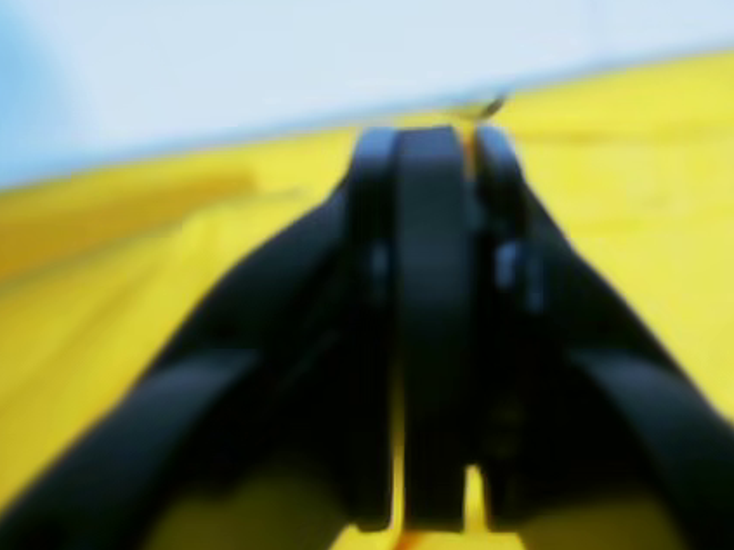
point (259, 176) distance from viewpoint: 17 cm
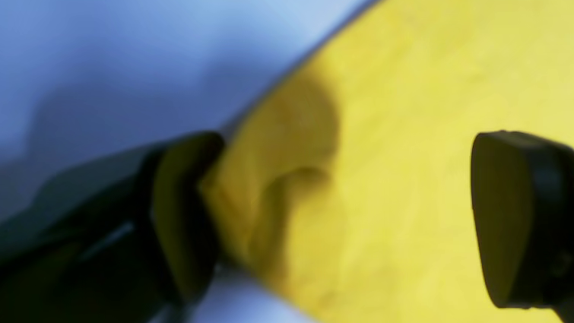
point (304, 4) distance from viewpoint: 15 cm
